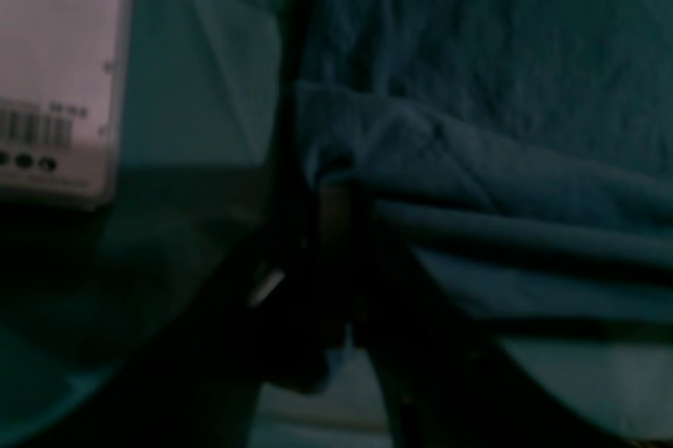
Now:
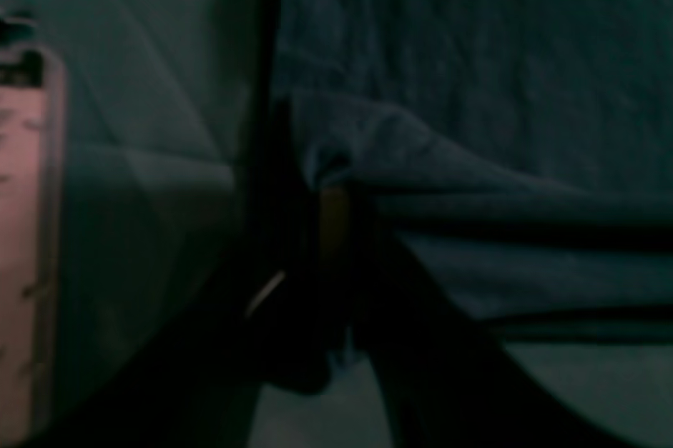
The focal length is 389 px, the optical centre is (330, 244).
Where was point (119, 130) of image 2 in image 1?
out of view
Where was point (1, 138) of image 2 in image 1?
out of view
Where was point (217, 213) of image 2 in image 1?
[255, 43]
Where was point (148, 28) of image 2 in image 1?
out of view
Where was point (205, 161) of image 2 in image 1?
out of view
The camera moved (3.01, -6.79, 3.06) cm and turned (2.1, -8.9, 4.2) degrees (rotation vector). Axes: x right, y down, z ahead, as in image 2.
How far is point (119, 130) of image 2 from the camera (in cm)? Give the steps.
Same point in image 1: out of view, so can't triangulate
Estimated depth ~ 14.2 cm
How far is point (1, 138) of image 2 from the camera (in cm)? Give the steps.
Same point in image 1: out of view, so can't triangulate
Estimated depth ~ 11.9 cm
